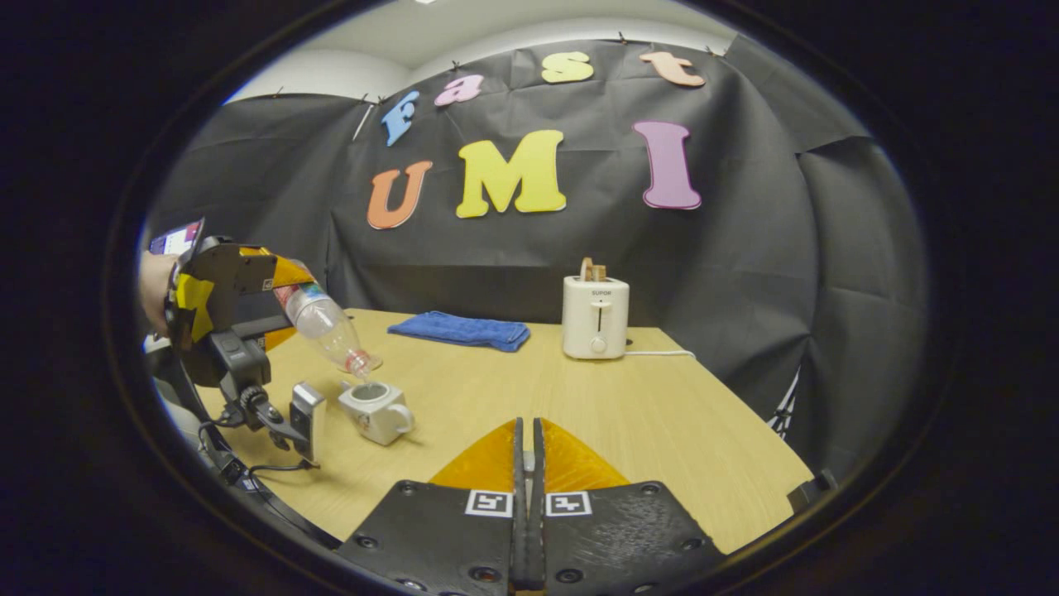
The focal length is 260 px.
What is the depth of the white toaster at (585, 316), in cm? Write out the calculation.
True size ≈ 12.2 cm
Edges: (563, 315), (627, 318)
Size in pixels = sqrt((627 - 563)^2 + (318 - 315)^2) = 64 px
Distance = focal length * true size / size in pixels = 260 * 12.2 / 64 = 49.6 cm
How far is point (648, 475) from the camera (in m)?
0.174
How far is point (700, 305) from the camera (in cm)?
58.3
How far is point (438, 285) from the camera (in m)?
0.800
